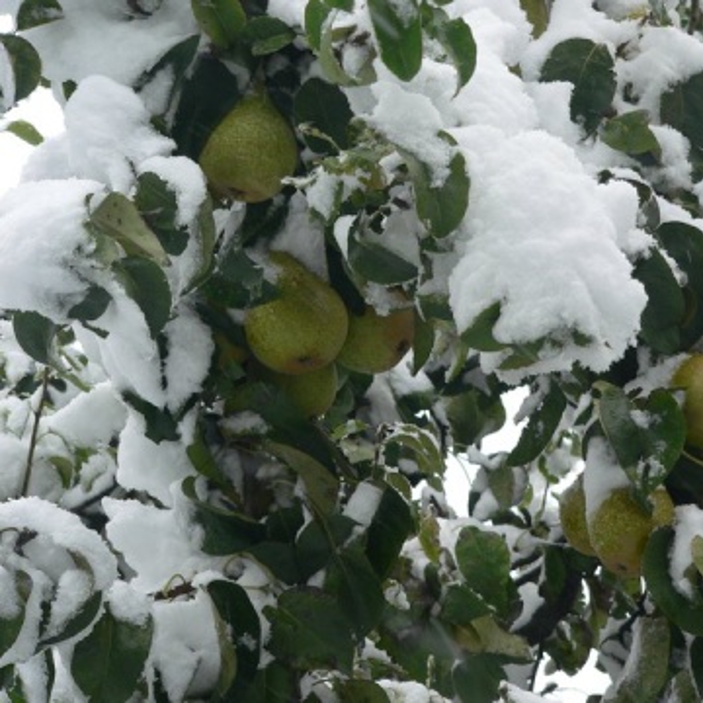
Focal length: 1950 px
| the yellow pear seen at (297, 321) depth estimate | 46.8 in |
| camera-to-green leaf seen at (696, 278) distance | 45.7 in |
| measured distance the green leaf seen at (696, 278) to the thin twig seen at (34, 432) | 21.4 in |
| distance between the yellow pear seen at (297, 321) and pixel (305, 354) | 0.8 in |
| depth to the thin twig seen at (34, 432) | 56.5 in |
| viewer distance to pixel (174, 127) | 46.6 in |
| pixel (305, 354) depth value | 47.0 in |
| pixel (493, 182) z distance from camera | 42.5 in |
